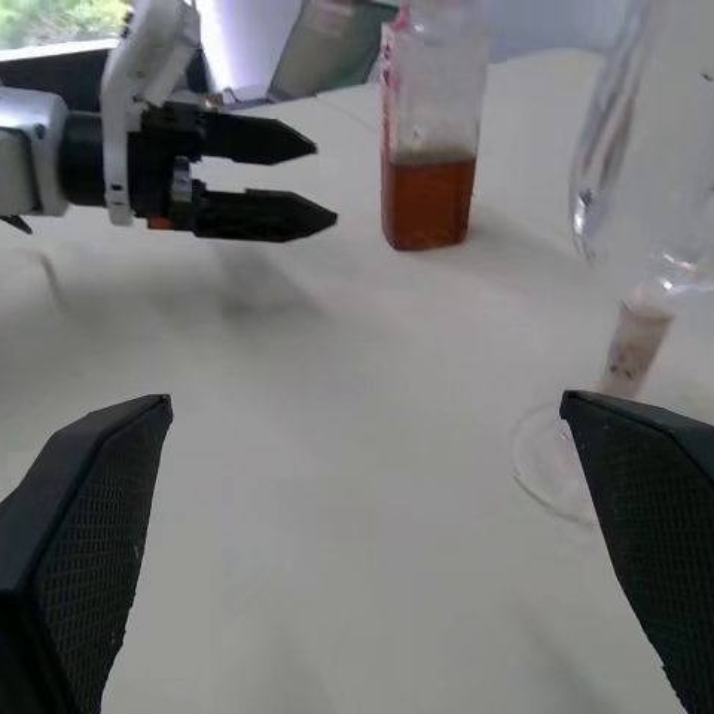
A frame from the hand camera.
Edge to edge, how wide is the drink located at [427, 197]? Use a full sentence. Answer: The estimated width of the drink located at [427, 197] is 5.6 centimeters.
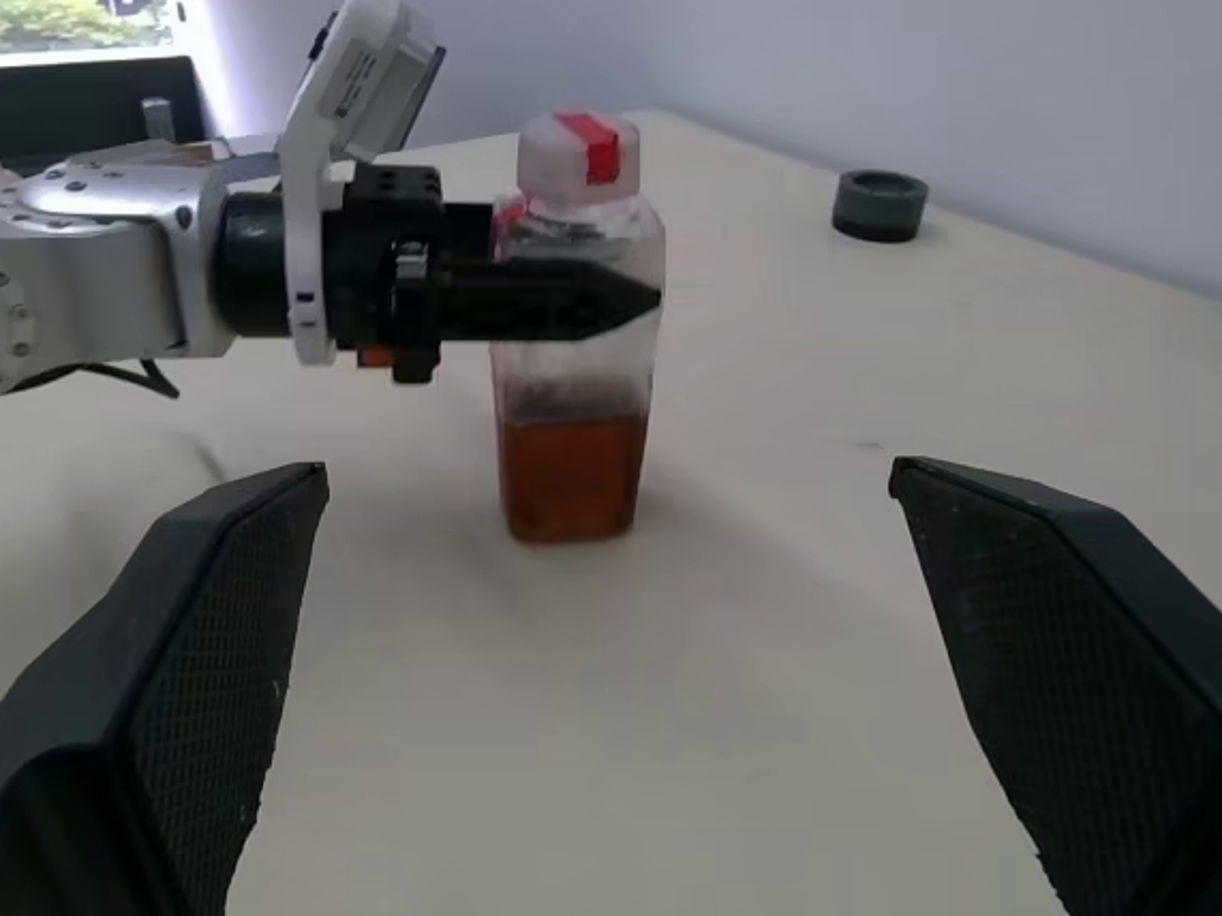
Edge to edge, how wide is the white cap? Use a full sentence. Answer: The estimated width of the white cap is 4.0 centimeters.
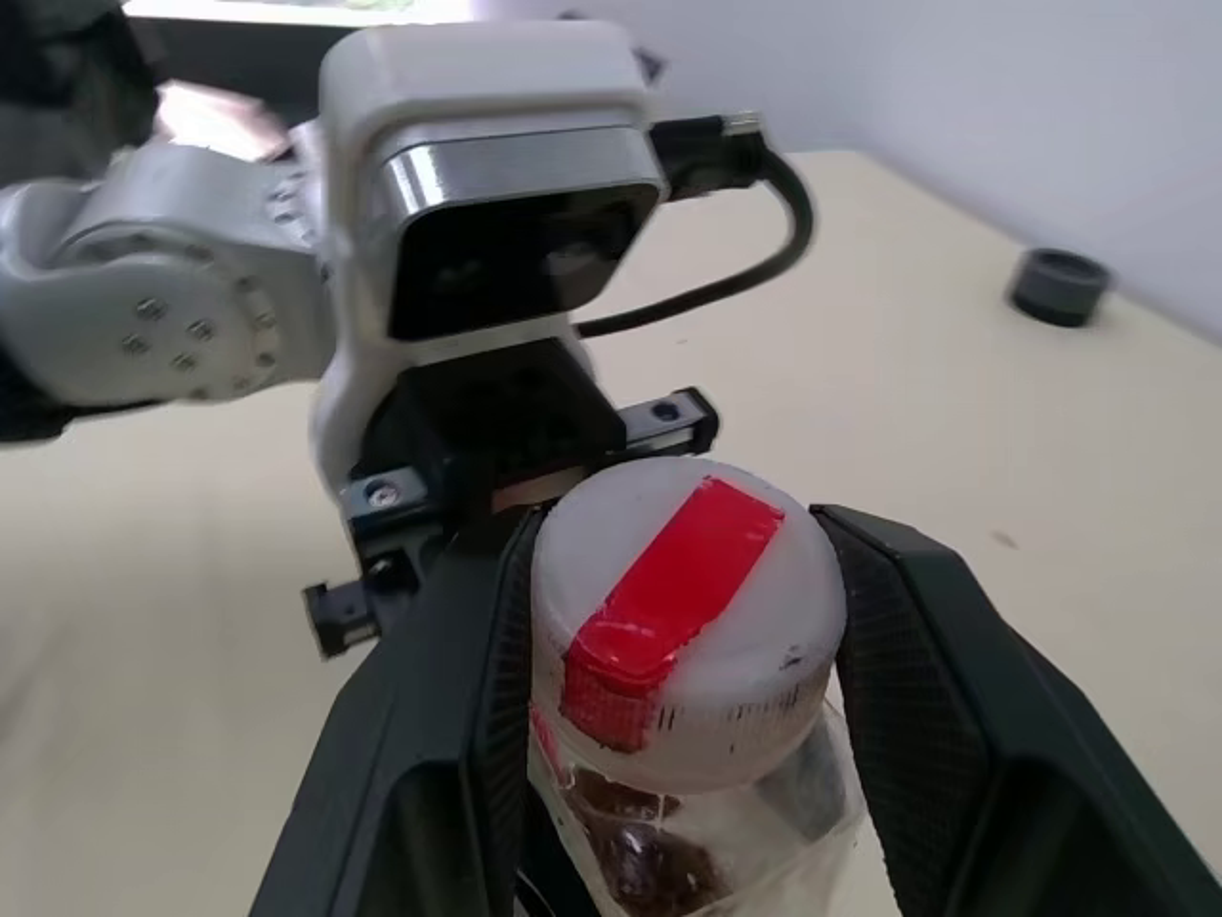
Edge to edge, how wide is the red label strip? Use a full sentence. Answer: The estimated width of the red label strip is 1.1 centimeters.
